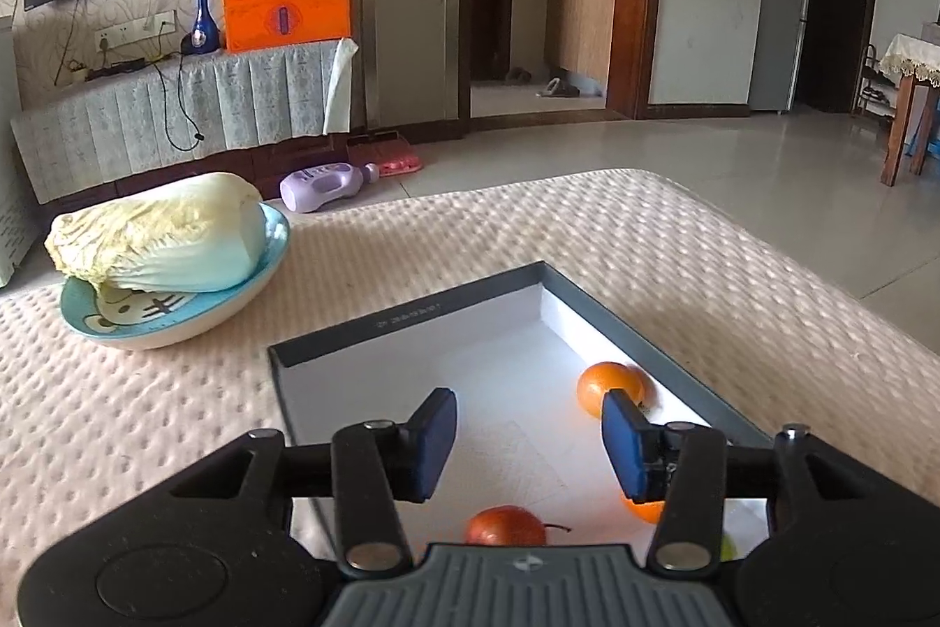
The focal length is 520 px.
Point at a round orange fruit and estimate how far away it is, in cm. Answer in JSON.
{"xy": [610, 375], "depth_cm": 25.8}
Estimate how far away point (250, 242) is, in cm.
33.7
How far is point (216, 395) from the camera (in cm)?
26.6
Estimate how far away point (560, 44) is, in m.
3.26
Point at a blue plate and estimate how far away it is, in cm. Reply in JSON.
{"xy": [141, 330], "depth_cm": 26.3}
